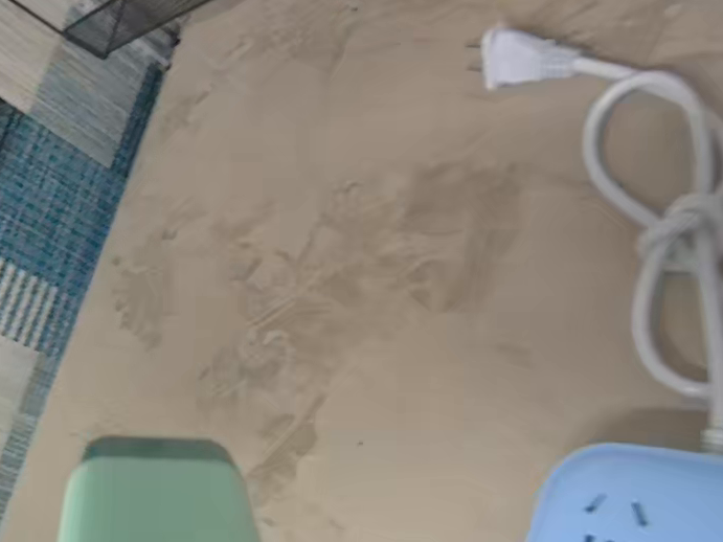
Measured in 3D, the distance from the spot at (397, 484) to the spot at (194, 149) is 36.5 cm.
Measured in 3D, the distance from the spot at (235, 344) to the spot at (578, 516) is 25.5 cm.
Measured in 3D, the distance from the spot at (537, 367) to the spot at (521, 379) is 0.8 cm.
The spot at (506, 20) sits 44.5 cm from the camera.
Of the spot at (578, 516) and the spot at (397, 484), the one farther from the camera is the spot at (397, 484).
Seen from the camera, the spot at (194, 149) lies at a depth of 61.8 cm.
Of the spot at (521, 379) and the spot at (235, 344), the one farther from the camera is the spot at (235, 344).
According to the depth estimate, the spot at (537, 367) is 34.4 cm from the camera.
